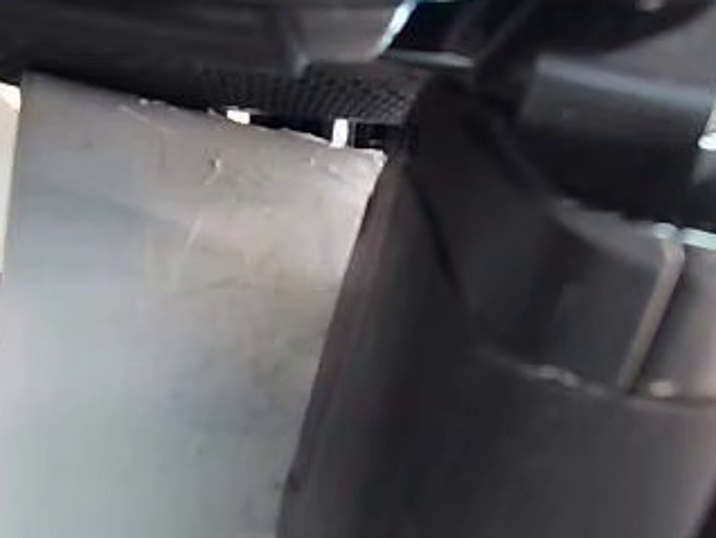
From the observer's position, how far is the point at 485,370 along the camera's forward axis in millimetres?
51

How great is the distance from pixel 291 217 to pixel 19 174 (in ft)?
0.10

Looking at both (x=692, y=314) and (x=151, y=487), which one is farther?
(x=151, y=487)

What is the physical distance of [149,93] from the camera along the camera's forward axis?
0.07 meters

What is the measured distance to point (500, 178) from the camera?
50 mm

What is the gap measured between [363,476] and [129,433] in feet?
0.12

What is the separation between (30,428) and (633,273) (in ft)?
0.23

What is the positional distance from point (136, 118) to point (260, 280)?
2.5cm

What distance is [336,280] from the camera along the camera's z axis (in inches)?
3.42

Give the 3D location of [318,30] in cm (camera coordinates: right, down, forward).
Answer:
(-0.3, -1.9, 5.5)

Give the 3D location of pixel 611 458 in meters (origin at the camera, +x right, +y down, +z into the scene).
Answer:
(0.019, 0.014, 0.053)

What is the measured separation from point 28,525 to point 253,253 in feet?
0.15

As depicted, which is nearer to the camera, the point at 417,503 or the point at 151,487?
the point at 417,503

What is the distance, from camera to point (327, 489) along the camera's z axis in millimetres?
67

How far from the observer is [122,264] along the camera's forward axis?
0.08 meters

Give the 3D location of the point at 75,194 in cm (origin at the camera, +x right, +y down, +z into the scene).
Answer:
(-3.3, -0.9, 7.6)

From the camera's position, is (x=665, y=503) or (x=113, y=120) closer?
(x=665, y=503)

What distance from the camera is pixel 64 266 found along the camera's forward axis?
3.04 inches

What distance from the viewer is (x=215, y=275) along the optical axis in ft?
0.28

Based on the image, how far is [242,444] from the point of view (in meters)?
0.09
